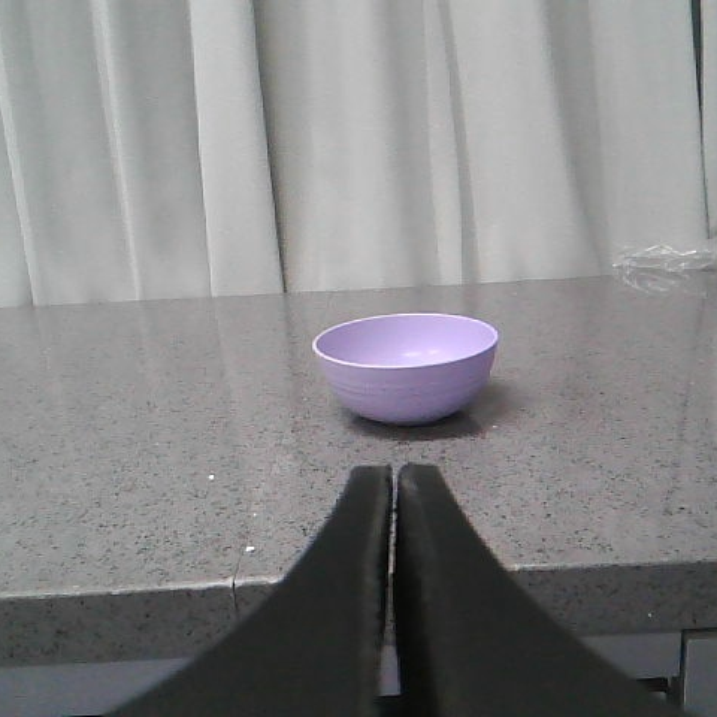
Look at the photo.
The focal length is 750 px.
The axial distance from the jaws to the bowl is 33 cm.
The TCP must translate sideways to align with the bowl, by 1 cm to the right.
